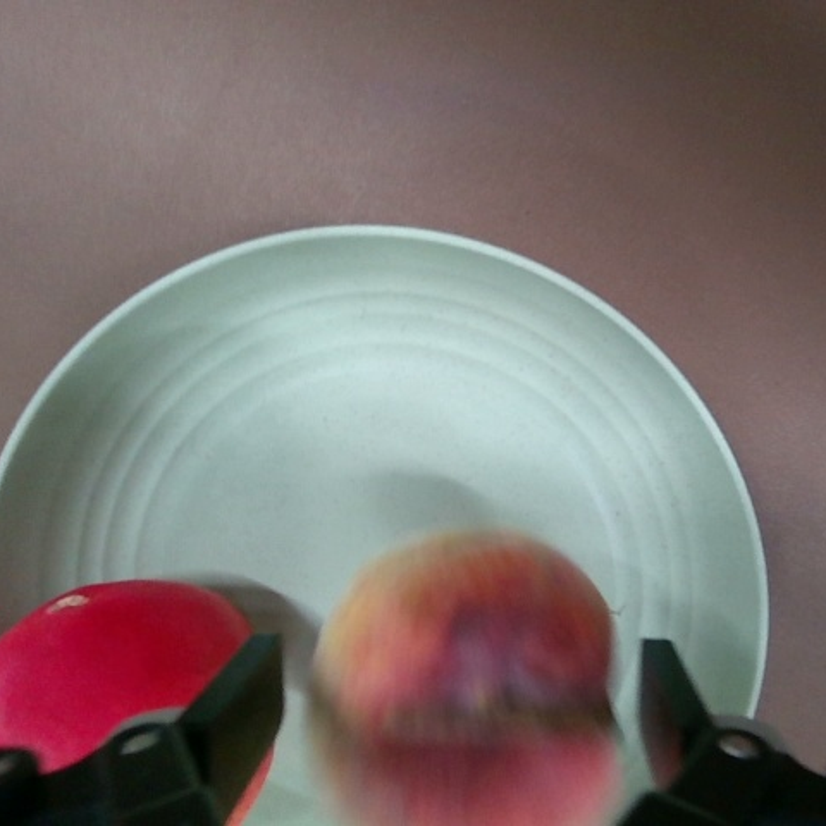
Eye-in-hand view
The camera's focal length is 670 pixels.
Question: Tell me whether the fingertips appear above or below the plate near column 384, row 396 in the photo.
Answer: below

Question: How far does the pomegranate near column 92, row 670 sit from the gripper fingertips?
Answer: roughly 84 mm

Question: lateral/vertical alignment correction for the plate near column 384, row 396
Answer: left by 27 mm, up by 60 mm

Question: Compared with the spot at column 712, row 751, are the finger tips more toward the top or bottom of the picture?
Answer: top

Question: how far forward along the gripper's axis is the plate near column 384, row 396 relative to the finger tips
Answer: roughly 48 mm

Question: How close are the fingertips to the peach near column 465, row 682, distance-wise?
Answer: roughly 34 mm

